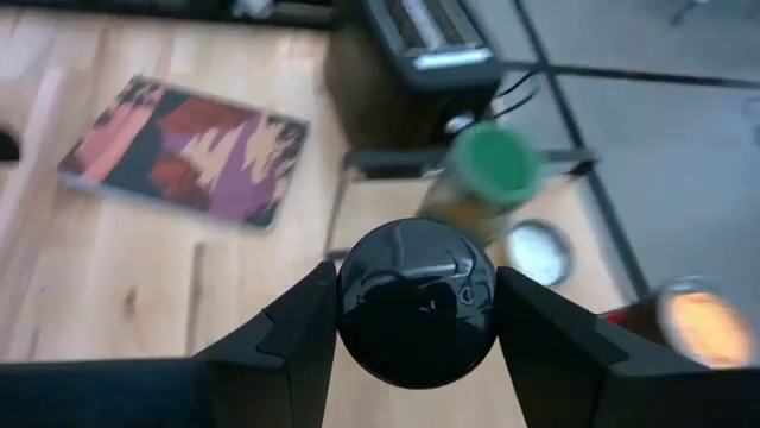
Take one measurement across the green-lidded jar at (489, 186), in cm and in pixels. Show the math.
Actual span ~ 4.0 cm
Endpoints: (444, 162), (522, 203)
Apparent span = sqrt((522 - 444)**2 + (203 - 162)**2) = 88 px
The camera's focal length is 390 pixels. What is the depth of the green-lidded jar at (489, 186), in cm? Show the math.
Depth = focal length * actual span / apparent span = 390 * 4.0 / 88 = 17.7 cm
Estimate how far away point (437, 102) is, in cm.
34.6
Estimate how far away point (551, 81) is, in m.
1.840
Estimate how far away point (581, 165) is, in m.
0.307
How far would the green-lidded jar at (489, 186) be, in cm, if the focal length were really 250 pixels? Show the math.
Depth = focal length * actual span / apparent span = 250 * 4.0 / 88 = 11.4 cm
